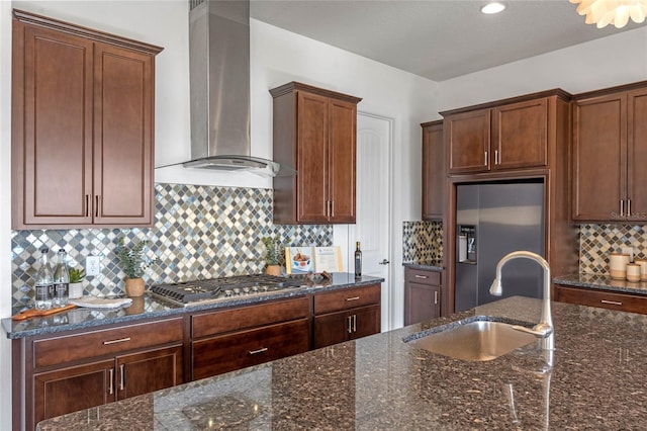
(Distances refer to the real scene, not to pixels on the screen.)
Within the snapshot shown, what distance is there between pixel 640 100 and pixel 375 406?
11.5 ft

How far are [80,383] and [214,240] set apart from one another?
1.35m

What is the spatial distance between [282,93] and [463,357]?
2395mm

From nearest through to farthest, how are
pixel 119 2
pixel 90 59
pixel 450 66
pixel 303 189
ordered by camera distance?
pixel 90 59 → pixel 119 2 → pixel 303 189 → pixel 450 66

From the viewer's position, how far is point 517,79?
4.44 m

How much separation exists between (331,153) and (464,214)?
1.43 meters

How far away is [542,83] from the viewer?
13.9ft

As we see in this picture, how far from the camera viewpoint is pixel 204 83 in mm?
2980

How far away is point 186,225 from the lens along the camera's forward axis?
312 centimetres

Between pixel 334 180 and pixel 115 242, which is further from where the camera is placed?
pixel 334 180

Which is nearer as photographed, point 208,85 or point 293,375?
point 293,375

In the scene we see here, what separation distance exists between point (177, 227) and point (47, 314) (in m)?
1.02

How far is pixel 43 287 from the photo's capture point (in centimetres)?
232

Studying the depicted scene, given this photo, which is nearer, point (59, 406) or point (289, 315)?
point (59, 406)

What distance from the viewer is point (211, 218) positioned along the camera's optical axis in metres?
3.25

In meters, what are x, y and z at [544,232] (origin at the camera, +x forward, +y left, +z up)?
(3.58, -1.76, -0.13)

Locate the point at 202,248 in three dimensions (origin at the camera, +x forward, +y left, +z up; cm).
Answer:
(320, 86, -23)

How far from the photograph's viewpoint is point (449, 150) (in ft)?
14.0

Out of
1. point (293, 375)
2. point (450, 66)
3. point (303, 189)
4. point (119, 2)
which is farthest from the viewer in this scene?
point (450, 66)

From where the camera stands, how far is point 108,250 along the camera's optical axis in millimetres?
2756

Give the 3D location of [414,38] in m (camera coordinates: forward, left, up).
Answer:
(3.88, -0.79, 1.52)

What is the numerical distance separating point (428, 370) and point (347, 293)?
1951mm

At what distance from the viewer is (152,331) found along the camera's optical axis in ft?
7.60
